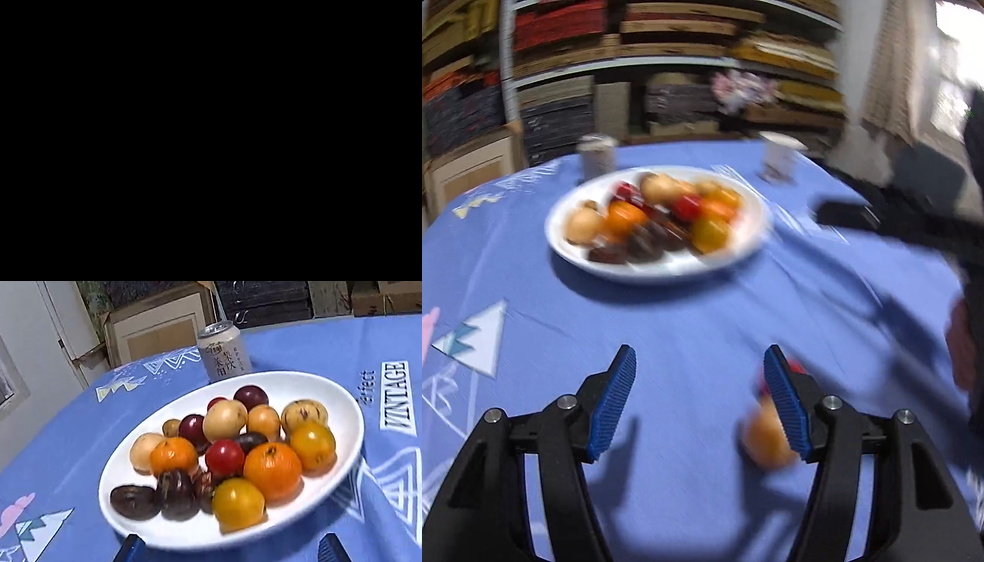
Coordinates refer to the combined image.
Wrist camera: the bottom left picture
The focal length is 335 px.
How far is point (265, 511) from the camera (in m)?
0.255
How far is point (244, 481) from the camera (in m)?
0.243
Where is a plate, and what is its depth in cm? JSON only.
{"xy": [346, 405], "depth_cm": 30.0}
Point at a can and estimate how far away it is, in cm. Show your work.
Pixel: (225, 351)
Opposite edges: (201, 359), (244, 344)
Size in the image = √((244 − 201)² + (359 − 344)²) = 46 px
True size ≈ 6.3 cm
Distance = focal length × true size ÷ size in the image = 335 × 6.3 ÷ 46 = 45.9 cm
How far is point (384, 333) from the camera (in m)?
0.470
